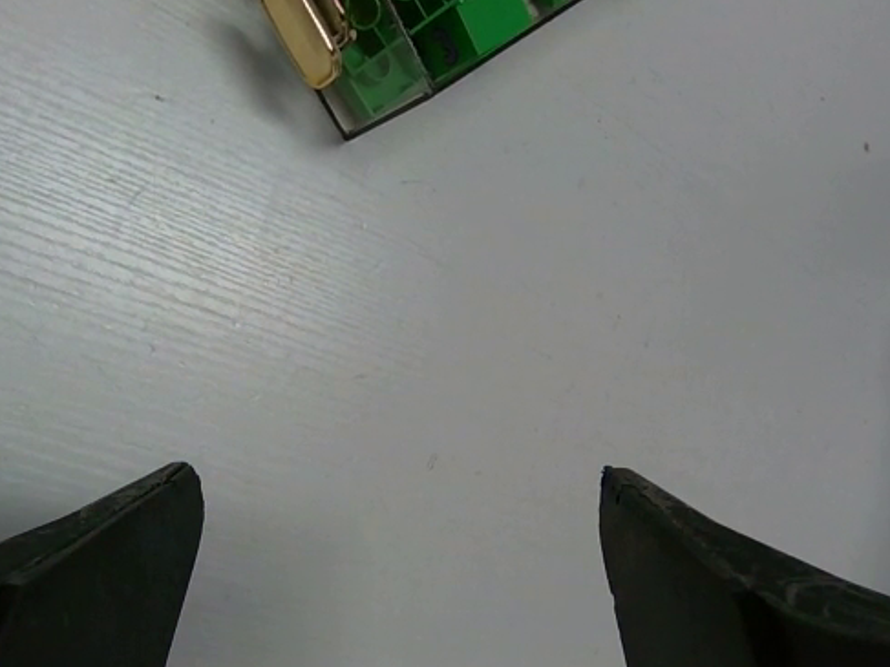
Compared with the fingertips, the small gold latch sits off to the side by 3.3 centimetres to the left.
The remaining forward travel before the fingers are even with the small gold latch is 15.4 centimetres.
